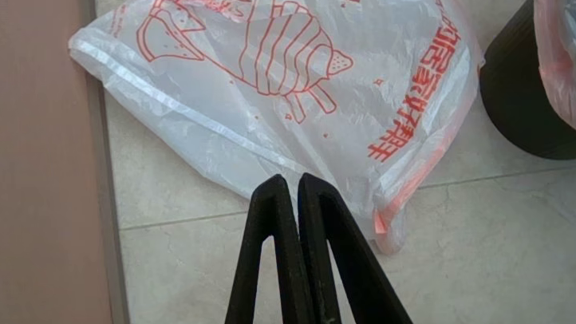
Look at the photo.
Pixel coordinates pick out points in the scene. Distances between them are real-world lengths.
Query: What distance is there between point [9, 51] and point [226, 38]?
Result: 260 mm.
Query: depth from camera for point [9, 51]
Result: 436 mm.
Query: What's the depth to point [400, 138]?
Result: 575 mm.
